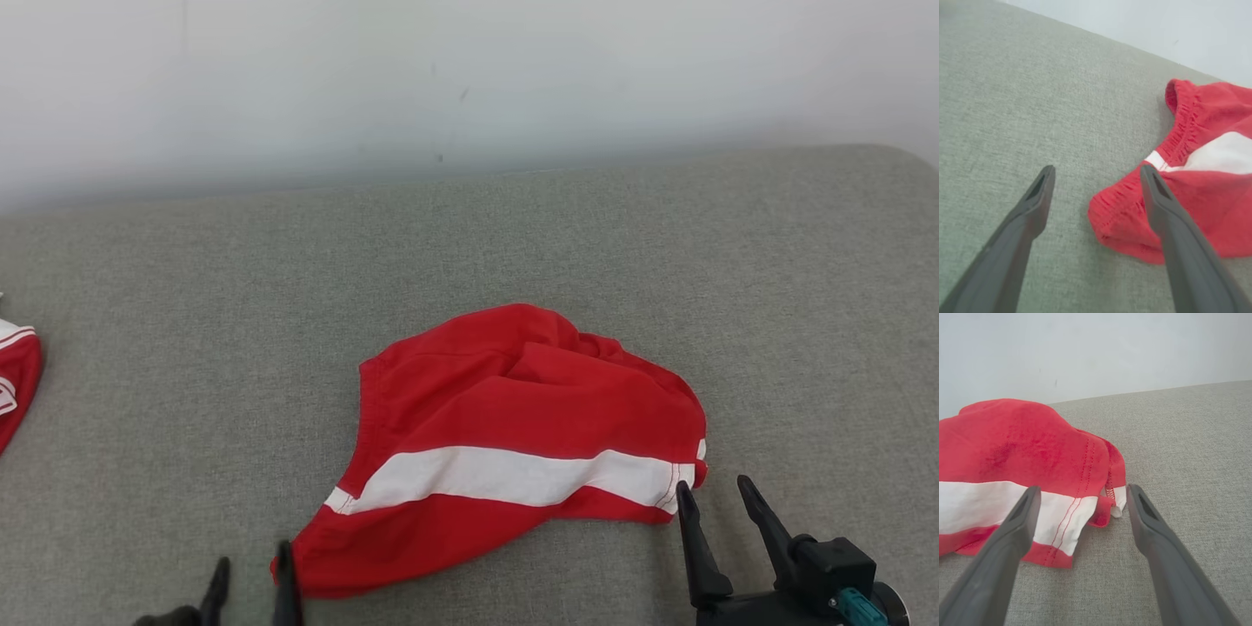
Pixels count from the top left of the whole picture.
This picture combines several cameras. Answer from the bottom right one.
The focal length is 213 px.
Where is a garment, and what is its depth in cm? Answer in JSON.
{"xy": [985, 460], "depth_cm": 15.4}
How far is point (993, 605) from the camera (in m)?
0.061
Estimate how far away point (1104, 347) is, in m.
0.528
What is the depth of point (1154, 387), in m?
0.579
